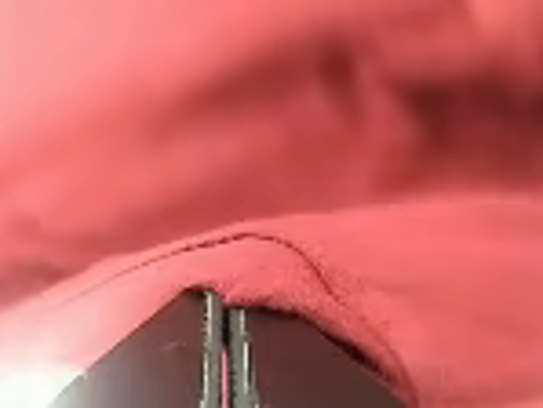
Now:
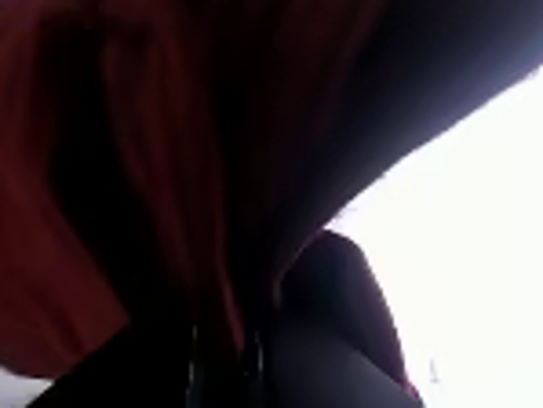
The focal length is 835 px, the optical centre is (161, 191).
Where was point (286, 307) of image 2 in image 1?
on the gripper
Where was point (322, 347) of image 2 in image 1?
on the gripper
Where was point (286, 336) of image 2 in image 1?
on the gripper
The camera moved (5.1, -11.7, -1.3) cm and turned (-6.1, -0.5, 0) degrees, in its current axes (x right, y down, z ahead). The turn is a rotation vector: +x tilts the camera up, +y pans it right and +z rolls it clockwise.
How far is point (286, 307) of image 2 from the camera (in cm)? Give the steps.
Match in image 1: it moves with the camera, so can't triangulate
Depth by eye: about 14.4 cm
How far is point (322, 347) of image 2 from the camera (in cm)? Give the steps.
Match in image 1: it moves with the camera, so can't triangulate
Depth by eye: about 12.5 cm
